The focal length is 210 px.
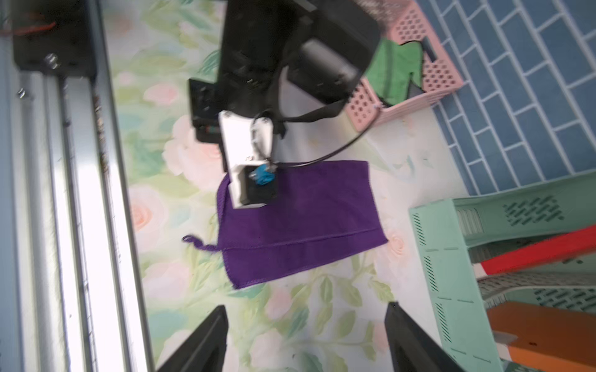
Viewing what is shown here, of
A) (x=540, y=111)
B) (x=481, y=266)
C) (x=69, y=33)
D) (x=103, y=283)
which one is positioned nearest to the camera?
(x=103, y=283)

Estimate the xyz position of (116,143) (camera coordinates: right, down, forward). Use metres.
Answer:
(-0.234, -0.057, 0.266)

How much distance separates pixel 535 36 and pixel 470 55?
11.0 centimetres

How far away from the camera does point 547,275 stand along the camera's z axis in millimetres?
419

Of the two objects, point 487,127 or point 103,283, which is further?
point 487,127

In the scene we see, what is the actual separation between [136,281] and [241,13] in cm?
27.7

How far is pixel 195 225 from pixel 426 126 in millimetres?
582

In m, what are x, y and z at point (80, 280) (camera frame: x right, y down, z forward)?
(-0.234, 0.088, 0.222)

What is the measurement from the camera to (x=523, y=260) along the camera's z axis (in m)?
0.30

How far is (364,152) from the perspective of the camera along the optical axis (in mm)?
436

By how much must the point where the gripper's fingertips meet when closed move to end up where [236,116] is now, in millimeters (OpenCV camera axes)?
(-64, -121, 113)

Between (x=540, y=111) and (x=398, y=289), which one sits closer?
(x=398, y=289)

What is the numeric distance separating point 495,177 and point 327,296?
51.8 cm

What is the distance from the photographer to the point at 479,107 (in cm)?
52.2

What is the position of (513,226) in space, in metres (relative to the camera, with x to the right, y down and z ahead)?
(0.487, 0.074, 0.476)

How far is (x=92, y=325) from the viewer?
0.22 meters

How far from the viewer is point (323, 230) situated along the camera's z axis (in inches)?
13.74

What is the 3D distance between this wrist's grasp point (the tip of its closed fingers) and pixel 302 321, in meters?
0.24

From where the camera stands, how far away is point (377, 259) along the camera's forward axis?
14.99 inches

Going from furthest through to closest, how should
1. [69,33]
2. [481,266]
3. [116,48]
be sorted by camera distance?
1. [481,266]
2. [116,48]
3. [69,33]

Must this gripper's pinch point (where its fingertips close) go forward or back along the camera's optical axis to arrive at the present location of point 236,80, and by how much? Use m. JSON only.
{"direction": "forward", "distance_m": 0.100}

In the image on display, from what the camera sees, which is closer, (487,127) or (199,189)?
(199,189)

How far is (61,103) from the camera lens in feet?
0.83

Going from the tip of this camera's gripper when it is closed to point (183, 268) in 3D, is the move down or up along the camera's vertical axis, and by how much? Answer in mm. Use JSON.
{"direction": "down", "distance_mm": 39}

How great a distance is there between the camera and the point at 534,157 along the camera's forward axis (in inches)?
17.98

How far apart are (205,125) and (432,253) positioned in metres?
0.43

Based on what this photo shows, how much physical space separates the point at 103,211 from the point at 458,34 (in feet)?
2.62
